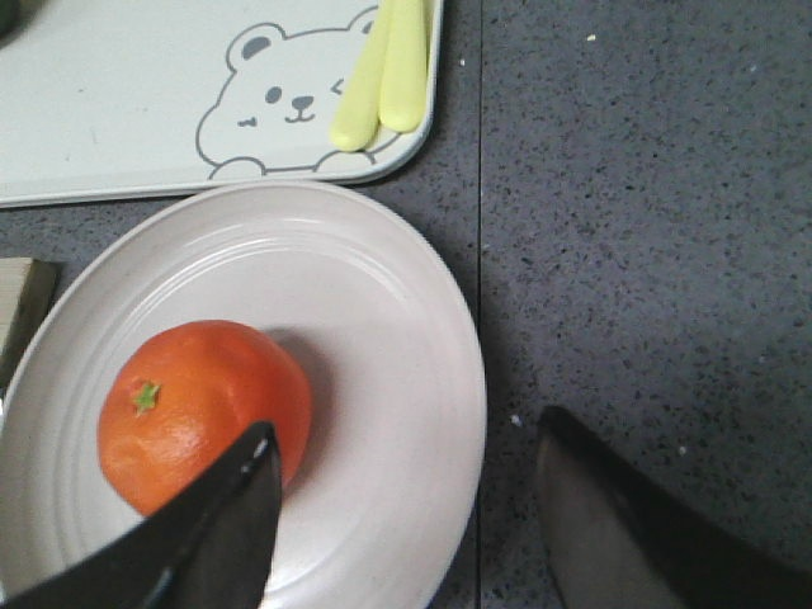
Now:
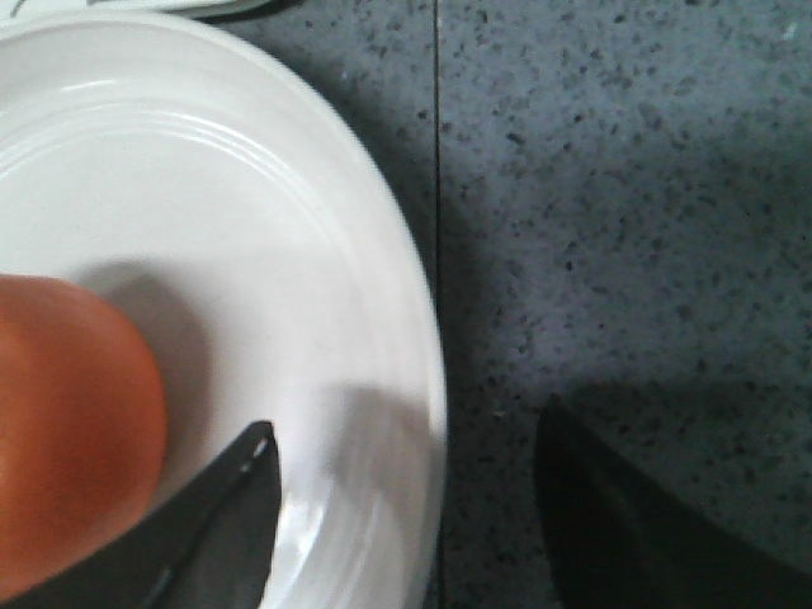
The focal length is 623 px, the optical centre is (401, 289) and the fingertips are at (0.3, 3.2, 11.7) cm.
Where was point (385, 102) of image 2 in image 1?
[447, 237]
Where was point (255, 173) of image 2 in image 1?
[368, 276]
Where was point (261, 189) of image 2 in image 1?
[372, 286]
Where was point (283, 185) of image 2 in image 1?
[386, 283]
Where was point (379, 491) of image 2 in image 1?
[444, 462]
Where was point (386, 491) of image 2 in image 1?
[448, 461]
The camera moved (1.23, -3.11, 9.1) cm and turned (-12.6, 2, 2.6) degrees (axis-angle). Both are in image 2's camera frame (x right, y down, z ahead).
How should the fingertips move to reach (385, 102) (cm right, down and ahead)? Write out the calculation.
Match in image 1: (447, 237)
Lens distortion: small
With the camera's turn undone = (447, 237) rotated by (12.6, -2, -2.6) degrees = (421, 93)
Shift in x = 421 - 385 = 36 px
Pixels from centre = 421 - 401 = 20 px
Depth = (focal length * move right - pixels from centre * move ahead) / shift = (623 * 1.23 - 20 * 9.1) / 36 = (766.29 - 182) / 36 = 584.29 / 36 = 16.2 cm
Right of the camera = (x - centre x) * depth / focal length = (385 - 401) * 16.2 / 623 = -0.4 cm
Down from the camera = (y - centre y) * depth / focal length = (102 - 289) * 16.2 / 623 = -4.9 cm
From the fingertips = (right, down, depth) - fingertips = (-0.4, -4.9, 16.2) - (0.3, 3.2, 11.7) = (-0.7, -8.1, 4.5) cm
Between the fingers? no
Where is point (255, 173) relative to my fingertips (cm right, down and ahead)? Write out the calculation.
Match in image 1: (368, 276)
Lens distortion: small
With the camera's turn undone = (368, 276) rotated by (12.6, -2, -2.6) degrees = (341, 138)
Shift in x = 341 - 255 = 86 px
Pixels from centre = 341 - 401 = -60 px
Depth = (focal length * move right - pixels from centre * move ahead) / shift = (623 * 1.23 - (-60) * 9.1) / 86 = (766.29 - (-546)) / 86 = 1312.29 / 86 = 15.3 cm
Right of the camera = (x - centre x) * depth / focal length = (255 - 401) * 15.3 / 623 = -3.6 cm
Down from the camera = (y - centre y) * depth / focal length = (173 - 289) * 15.3 / 623 = -2.8 cm
From the fingertips = (right, down, depth) - fingertips = (-3.6, -2.8, 15.3) - (0.3, 3.2, 11.7) = (-3.9, -6.0, 3.6) cm
Between the fingers? no
